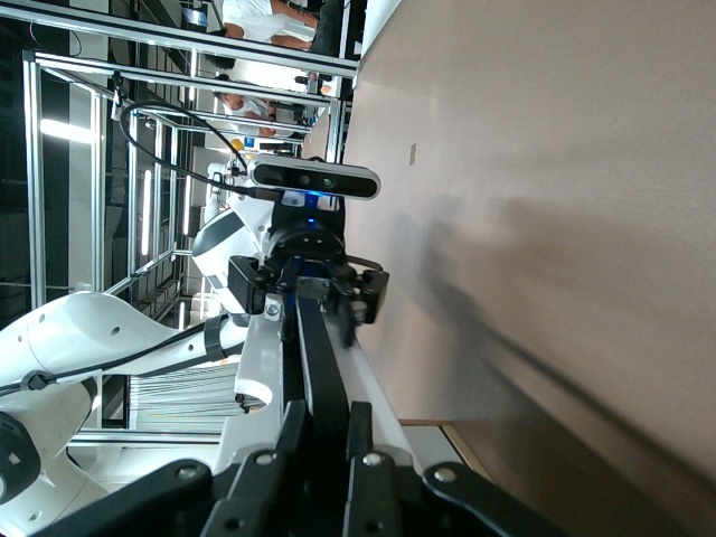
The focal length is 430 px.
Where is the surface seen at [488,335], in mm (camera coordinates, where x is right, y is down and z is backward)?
(109, 56, -371)

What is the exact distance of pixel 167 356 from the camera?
0.537m

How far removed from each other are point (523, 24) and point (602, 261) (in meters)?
0.229

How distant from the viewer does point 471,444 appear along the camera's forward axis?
1.258ft

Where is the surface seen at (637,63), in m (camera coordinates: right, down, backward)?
(0.152, -0.114, -0.236)

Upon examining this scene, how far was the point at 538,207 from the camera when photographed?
315 mm

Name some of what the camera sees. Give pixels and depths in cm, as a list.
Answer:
- handle (319, 358): 17.7 cm

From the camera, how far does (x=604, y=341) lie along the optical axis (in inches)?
9.51

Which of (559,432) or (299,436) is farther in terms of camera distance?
(559,432)

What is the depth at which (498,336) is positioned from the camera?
0.356 m

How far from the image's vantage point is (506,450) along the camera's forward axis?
32.9cm

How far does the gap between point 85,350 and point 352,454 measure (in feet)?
1.562

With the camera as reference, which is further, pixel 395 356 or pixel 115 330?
pixel 395 356

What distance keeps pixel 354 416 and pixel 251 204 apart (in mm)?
243

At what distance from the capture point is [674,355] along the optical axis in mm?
199

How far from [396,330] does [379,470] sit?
52.2 cm

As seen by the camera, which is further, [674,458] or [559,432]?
[559,432]

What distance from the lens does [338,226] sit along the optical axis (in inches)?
12.70
